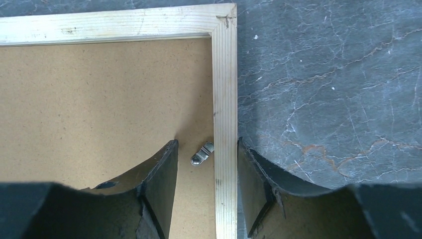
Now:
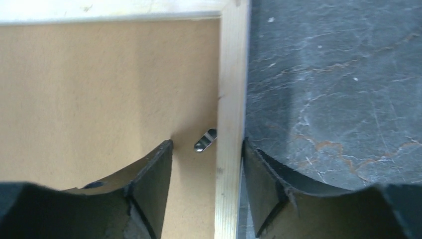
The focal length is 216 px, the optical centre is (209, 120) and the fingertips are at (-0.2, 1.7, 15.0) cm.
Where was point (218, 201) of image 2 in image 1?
[218, 210]
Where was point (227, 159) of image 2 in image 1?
[225, 170]
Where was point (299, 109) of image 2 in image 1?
[286, 117]
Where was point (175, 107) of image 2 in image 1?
[170, 124]
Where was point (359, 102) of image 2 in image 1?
[336, 108]
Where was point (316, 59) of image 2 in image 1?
[298, 72]
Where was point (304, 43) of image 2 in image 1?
[287, 58]
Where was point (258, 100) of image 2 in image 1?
[248, 112]
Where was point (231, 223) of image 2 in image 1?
[231, 229]
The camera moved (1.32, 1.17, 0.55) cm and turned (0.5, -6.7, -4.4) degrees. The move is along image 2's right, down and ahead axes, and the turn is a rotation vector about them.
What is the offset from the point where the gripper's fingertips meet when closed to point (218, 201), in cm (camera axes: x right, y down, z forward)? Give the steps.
In image 1: (218, 210)
Lens distortion: small
With the camera's turn undone = (218, 210) rotated by (-0.5, 6.7, 4.4) degrees = (236, 215)
Parallax in x = 236 − 218 = 18 px
Pixels from centre = 236 − 209 = 27 px
Depth = (focal length × move right − pixels from centre × move ahead) ÷ parallax = (216 × 1.32 − 27 × 0.55) ÷ 18 = (285.12 − 14.85) ÷ 18 = 270.27 ÷ 18 = 15.0 cm
Right of the camera = (x − centre x) × depth ÷ focal length = (218 − 209) × 15.0 ÷ 216 = 0.6 cm
Down from the camera = (y − centre y) × depth ÷ focal length = (201 − 120) × 15.0 ÷ 216 = 5.6 cm
From the fingertips = (right, down, depth) − fingertips = (0.6, 5.6, 15.0) − (-0.2, 1.7, 15.0) = (0.8, 3.9, 0.0) cm
Between the fingers? no
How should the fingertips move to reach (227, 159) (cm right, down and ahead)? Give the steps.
In image 1: (225, 170)
Lens distortion: small
With the camera's turn undone = (225, 170) rotated by (-0.5, 6.7, 4.4) degrees = (247, 175)
Parallax in x = 247 − 227 = 20 px
Pixels from centre = 247 − 209 = 38 px
Depth = (focal length × move right − pixels from centre × move ahead) ÷ parallax = (216 × 1.32 − 38 × 0.55) ÷ 20 = (285.12 − 20.9) ÷ 20 = 264.22 ÷ 20 = 13.2 cm
Right of the camera = (x − centre x) × depth ÷ focal length = (227 − 209) × 13.2 ÷ 216 = 1.1 cm
Down from the camera = (y − centre y) × depth ÷ focal length = (159 − 120) × 13.2 ÷ 216 = 2.4 cm
From the fingertips = (right, down, depth) − fingertips = (1.1, 2.4, 13.2) − (-0.2, 1.7, 15.0) = (1.3, 0.7, -1.8) cm
Between the fingers? yes
